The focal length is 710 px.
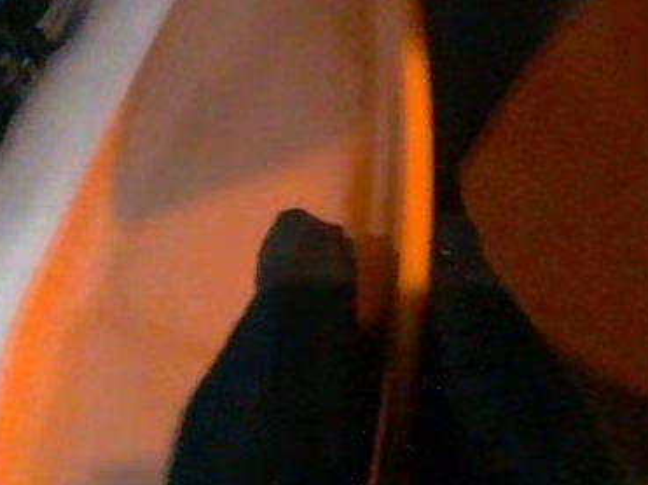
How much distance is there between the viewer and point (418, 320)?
7.5 cm

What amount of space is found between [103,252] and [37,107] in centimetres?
35.8

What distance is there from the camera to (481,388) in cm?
6.4

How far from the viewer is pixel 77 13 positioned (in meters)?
0.55

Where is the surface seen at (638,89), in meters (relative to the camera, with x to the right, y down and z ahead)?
(0.138, -0.067, 0.302)

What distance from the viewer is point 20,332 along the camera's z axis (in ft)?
0.84

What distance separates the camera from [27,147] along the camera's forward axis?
50.9 cm

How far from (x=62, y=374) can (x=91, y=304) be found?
0.02 m

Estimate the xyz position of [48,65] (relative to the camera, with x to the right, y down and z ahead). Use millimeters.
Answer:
(-231, -148, 572)

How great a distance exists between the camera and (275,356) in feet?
0.21

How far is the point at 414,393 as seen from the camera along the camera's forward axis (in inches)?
2.92

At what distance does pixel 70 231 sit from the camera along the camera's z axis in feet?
0.82

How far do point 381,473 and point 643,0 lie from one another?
29.7 cm

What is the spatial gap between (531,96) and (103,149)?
0.644ft

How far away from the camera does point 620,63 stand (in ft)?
1.01

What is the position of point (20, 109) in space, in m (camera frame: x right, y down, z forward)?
(-0.257, -0.113, 0.579)
